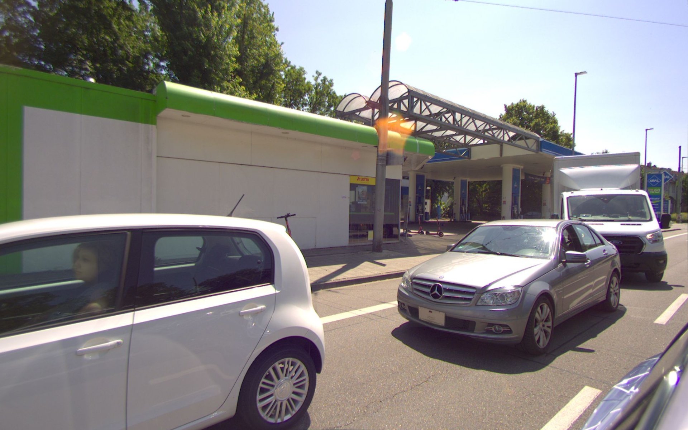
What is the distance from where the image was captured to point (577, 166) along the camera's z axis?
10.6 meters

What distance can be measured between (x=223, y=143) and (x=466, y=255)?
276 inches

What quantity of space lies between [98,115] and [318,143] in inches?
231

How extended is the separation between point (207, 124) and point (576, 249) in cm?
834

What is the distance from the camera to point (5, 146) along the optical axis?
21.5 ft

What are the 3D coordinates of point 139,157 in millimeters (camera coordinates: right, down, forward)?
(-4494, -1150, 8008)

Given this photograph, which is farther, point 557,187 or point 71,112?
point 557,187

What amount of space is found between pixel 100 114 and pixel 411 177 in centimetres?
2834

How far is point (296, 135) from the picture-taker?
10.6 metres

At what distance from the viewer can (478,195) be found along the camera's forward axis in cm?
5829

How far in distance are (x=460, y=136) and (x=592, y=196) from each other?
14328 millimetres

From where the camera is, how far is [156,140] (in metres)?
8.34

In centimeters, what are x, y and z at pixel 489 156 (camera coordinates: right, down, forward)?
(986, -346, 2334)

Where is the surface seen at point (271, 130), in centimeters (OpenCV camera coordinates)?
(-189, -216, 991)

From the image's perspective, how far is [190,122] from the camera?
8887mm

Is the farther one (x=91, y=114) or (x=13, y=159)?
(x=91, y=114)

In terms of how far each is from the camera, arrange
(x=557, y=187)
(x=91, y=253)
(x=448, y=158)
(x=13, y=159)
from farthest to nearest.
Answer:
(x=448, y=158) > (x=557, y=187) > (x=13, y=159) > (x=91, y=253)

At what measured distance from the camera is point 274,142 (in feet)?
34.1

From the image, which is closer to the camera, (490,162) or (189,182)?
(189,182)

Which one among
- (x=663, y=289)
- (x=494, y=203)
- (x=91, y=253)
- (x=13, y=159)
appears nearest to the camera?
(x=91, y=253)

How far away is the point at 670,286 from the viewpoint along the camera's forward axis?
7.42 metres

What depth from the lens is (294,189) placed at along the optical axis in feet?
35.8

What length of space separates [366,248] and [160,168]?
6656 millimetres
